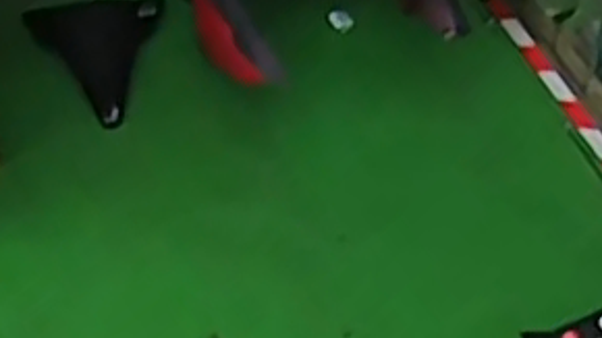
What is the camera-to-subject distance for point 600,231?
1.83 m

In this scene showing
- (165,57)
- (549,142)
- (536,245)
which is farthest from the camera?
(165,57)

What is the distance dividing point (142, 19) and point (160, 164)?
36.7 centimetres

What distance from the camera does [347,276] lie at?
1.86 meters

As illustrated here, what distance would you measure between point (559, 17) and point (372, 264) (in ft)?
1.86

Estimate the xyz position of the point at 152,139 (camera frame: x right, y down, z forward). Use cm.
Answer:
(-25.9, -5.0, 207.9)

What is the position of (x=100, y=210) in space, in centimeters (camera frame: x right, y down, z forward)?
(-32.8, 6.9, 194.7)

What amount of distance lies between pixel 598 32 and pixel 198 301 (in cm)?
79.7

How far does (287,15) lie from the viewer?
2.23 metres

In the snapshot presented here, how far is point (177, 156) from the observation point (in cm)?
205.6

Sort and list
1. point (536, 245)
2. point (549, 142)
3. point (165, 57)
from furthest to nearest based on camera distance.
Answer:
point (165, 57), point (549, 142), point (536, 245)

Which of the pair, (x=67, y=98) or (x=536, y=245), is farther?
(x=67, y=98)

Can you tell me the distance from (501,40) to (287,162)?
477 mm

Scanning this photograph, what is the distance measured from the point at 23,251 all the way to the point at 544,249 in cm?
83.2

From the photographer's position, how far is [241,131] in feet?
6.97

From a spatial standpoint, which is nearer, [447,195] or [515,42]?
[447,195]

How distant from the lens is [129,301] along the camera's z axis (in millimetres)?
1807

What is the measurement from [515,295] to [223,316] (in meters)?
0.45

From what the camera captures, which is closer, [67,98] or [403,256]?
[403,256]

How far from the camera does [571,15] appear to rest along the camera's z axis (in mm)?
2001

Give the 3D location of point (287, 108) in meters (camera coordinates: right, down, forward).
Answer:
(-0.024, -0.111, 2.177)

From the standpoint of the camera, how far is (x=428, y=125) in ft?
7.10

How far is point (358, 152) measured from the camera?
2.11 metres
